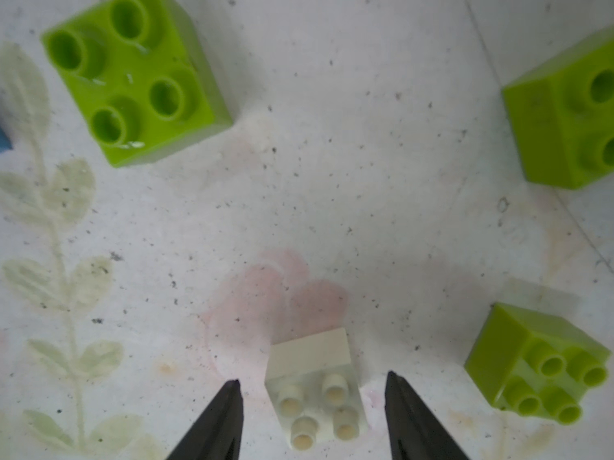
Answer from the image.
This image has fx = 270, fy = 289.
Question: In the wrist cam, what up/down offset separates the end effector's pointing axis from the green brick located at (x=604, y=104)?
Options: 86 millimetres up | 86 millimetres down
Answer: 86 millimetres up

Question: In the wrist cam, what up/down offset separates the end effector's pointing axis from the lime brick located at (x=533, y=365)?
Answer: 10 millimetres up

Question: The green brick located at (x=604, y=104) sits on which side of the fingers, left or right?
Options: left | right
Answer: right

